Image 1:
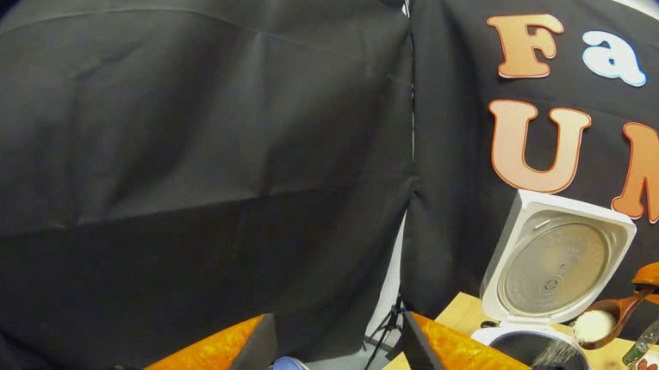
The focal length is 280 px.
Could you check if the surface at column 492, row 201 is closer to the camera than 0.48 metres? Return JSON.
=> {"value": false}
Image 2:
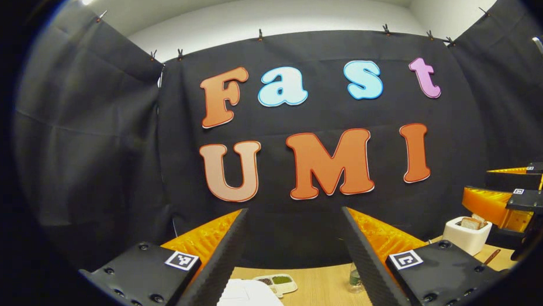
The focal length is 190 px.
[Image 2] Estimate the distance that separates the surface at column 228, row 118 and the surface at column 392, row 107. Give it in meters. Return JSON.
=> {"value_m": 0.821}
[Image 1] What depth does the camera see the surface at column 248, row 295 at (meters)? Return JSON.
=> {"value_m": 0.577}
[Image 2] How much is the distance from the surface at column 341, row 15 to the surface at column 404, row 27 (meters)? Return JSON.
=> {"value_m": 0.581}
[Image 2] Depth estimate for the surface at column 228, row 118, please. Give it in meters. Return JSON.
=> {"value_m": 0.923}
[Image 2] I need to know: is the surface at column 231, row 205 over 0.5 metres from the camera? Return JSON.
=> {"value": true}
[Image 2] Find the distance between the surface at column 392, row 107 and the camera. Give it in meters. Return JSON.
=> {"value_m": 0.735}
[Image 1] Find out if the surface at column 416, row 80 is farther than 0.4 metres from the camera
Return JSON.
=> {"value": true}
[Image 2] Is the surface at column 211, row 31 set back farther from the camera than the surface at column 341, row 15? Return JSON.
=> {"value": true}
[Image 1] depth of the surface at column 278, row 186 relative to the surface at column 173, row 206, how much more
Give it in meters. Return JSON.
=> {"value_m": 0.180}
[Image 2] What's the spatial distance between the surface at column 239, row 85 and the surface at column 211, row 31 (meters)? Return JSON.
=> {"value_m": 0.742}
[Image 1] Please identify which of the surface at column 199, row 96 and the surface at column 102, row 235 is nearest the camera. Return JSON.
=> {"value": "surface at column 102, row 235"}
